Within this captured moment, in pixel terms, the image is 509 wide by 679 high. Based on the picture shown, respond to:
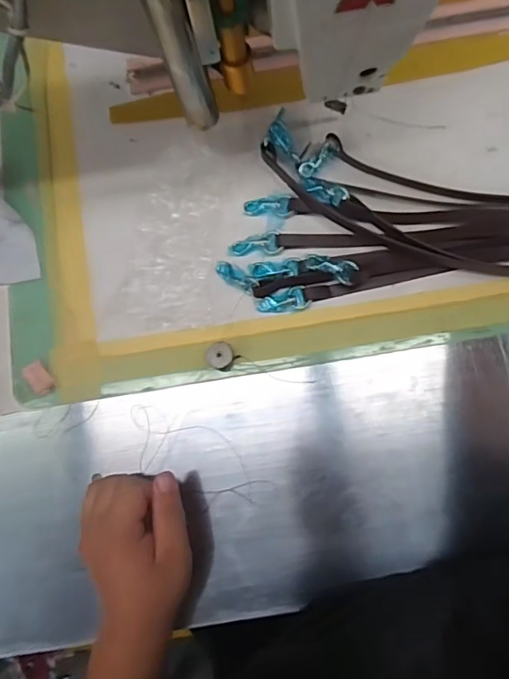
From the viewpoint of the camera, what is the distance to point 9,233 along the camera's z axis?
1.659 ft

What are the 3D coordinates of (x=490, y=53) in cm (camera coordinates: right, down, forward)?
(25.3, -30.8, 51.3)

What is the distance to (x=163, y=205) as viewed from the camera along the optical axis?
0.485 metres

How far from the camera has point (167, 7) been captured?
0.319 m

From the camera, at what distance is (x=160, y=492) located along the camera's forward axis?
411 millimetres

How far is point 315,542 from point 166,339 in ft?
0.754

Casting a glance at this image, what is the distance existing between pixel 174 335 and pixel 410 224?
25.0 cm

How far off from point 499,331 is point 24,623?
497 mm

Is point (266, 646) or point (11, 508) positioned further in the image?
point (11, 508)

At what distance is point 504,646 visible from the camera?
0.274 m

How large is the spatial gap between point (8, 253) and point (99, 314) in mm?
115

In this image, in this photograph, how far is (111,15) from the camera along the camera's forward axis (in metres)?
0.347

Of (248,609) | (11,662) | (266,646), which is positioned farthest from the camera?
(11,662)

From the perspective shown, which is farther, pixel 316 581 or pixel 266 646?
pixel 316 581

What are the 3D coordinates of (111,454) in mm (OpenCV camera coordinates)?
(-133, 104, 483)

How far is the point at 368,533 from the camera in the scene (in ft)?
1.528

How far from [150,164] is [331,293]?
8.69 inches

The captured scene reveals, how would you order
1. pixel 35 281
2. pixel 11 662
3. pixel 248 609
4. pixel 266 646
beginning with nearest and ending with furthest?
pixel 266 646, pixel 248 609, pixel 35 281, pixel 11 662

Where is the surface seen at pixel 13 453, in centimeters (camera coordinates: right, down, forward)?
(-22.4, 10.3, 48.5)

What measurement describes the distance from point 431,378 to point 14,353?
396 mm

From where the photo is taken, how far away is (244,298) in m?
0.481

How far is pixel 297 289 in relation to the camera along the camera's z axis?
1.557ft

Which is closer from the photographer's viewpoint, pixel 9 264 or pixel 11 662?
pixel 9 264
